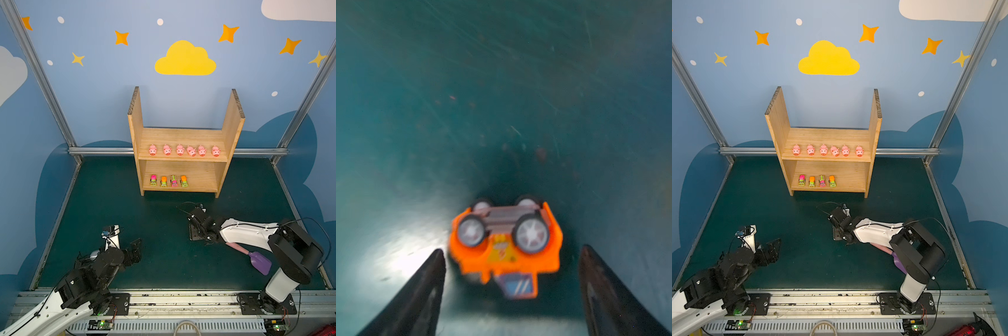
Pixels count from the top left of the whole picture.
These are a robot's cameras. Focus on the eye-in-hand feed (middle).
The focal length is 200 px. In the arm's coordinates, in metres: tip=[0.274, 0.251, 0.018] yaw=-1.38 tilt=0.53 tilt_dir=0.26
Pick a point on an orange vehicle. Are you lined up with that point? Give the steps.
Orange vehicle: pixel (506, 242)
Going straight down, the gripper lands at: (505, 257)
Offset right in the image ≈ 0.002 m
Offset up in the image ≈ 0.014 m
Image right, in the arm's axes = (cos(yaw), sin(yaw)) = (cos(-1.38), sin(-1.38)) = (0.190, -0.982)
Image up, in the arm's axes = (-sin(yaw), cos(yaw)) = (0.982, 0.190)
Move = offset right · image right + offset up · image up = 0.002 · (0.190, -0.982) + 0.014 · (0.982, 0.190) = (0.014, 0.001) m
Goal = tip + move = (0.274, 0.251) + (0.014, 0.001) = (0.288, 0.252) m
Distance to move = √(0.014² + 0.001²) = 0.014 m
Lined up (within 0.02 m)? 0.014 < 0.02, so yes
